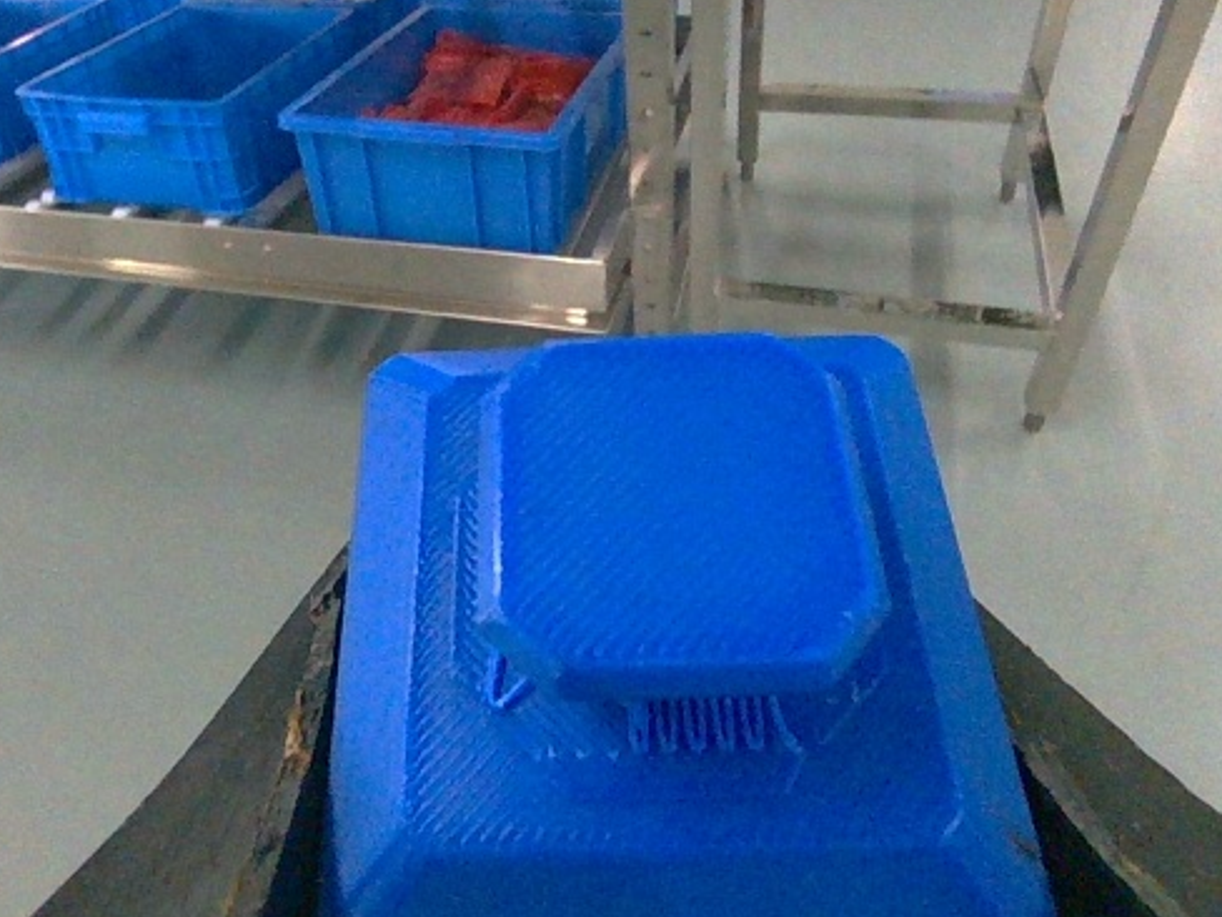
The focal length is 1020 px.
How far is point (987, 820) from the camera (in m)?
0.064
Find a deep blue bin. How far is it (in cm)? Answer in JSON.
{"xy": [426, 184], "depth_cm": 121.5}
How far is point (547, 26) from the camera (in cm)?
154.1
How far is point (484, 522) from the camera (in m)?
0.066
